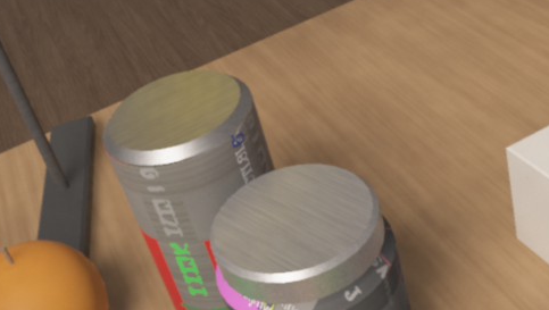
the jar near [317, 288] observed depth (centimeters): 30.6
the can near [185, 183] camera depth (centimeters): 35.2
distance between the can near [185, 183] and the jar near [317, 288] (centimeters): 7.6
